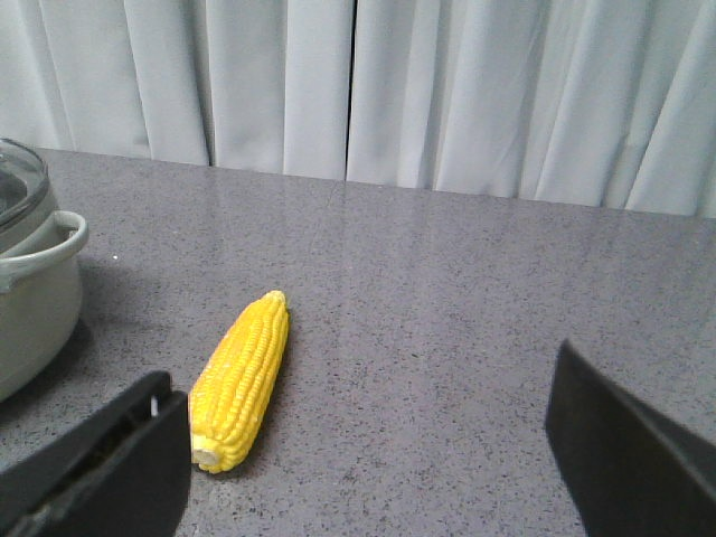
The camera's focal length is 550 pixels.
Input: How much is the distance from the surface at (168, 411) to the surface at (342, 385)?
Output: 34.0 centimeters.
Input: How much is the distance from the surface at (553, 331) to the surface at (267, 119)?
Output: 47.4 centimeters.
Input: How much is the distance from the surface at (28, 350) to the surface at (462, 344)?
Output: 33.7 centimeters.
